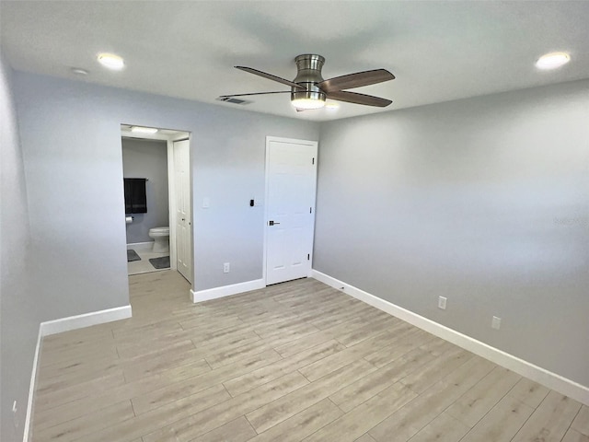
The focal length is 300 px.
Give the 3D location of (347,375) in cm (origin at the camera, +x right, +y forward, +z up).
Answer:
(45, 258, -131)

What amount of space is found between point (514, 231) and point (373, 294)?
180cm

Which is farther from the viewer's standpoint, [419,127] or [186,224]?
[186,224]

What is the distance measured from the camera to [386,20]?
1.48 metres

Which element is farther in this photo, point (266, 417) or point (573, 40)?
point (266, 417)

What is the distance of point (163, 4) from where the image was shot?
1410 millimetres

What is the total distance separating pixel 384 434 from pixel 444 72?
2.55m

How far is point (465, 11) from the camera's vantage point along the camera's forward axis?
1.38m

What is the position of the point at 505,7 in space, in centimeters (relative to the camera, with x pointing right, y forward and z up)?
(93, 133, 93)

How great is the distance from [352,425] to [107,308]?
107 inches

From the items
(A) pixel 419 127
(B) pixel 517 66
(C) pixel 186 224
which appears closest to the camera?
(B) pixel 517 66

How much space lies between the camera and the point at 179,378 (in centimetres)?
246

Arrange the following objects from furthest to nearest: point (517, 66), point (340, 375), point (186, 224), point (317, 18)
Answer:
point (186, 224) > point (340, 375) > point (517, 66) > point (317, 18)

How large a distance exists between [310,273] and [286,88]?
3.01m

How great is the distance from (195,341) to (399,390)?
191cm

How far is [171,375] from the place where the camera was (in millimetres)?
2482

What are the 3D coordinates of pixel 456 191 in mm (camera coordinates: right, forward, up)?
(1629, 3041, 300)

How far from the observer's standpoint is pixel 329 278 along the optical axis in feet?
15.1

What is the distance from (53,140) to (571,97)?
4.33 meters

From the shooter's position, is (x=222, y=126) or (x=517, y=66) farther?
(x=222, y=126)

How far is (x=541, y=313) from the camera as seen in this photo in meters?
2.56

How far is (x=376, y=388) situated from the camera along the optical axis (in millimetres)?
2441

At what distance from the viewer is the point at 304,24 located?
1.54 metres
